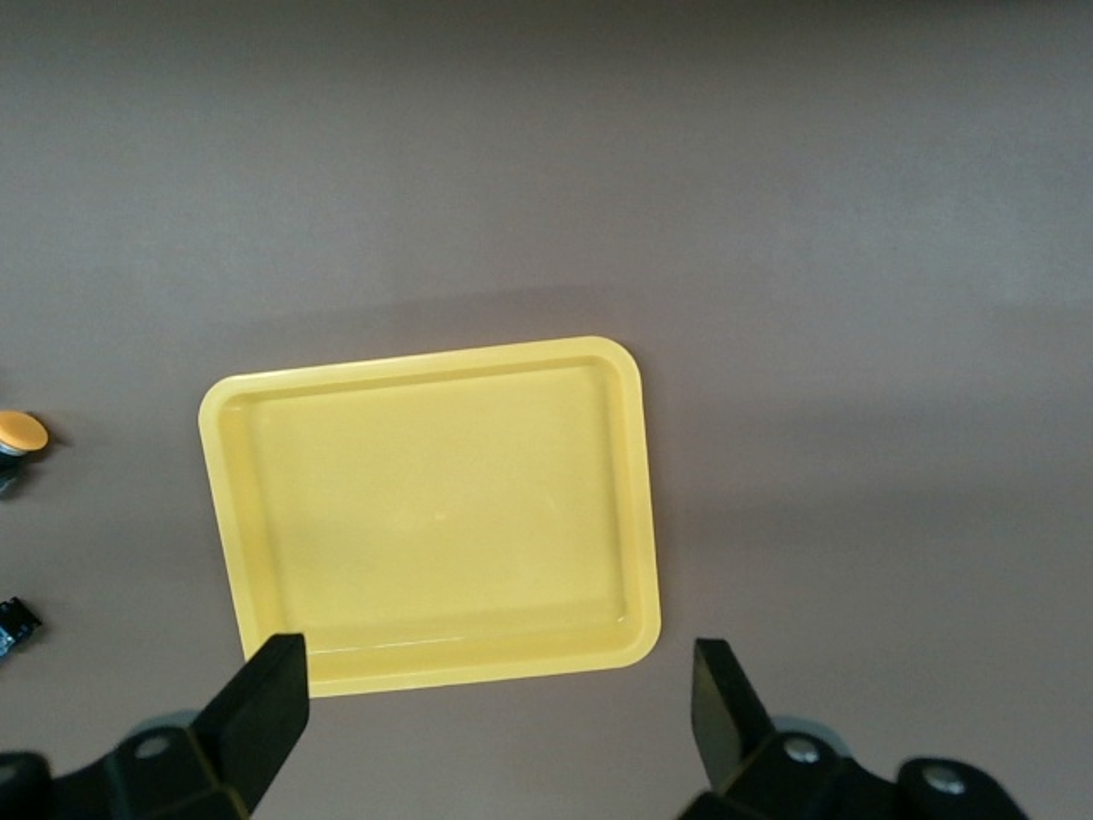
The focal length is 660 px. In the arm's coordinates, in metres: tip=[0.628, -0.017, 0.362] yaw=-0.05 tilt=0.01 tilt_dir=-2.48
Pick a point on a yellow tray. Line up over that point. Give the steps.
Yellow tray: pixel (438, 513)
Where the gripper would land: (537, 431)
Offset right in the picture ≈ -0.082 m
Offset up in the picture ≈ -0.066 m
Picture right, in the arm's axes = (cos(yaw), sin(yaw)) = (cos(-0.05), sin(-0.05)) = (0.999, -0.050)
Picture up, in the arm's axes = (-sin(yaw), cos(yaw)) = (0.050, 0.999)
Move = offset right × picture right + offset up × picture up = -0.082 × (0.999, -0.050) + (-0.066) × (0.050, 0.999) = (-0.085, -0.062) m
Target = tip + move = (0.628, -0.017) + (-0.085, -0.062) = (0.543, -0.079) m
Length of the move = √((-0.085)² + (-0.062)²) = 0.105 m
Lined up already (within 0.02 m)? 0.105 ≥ 0.02, so no
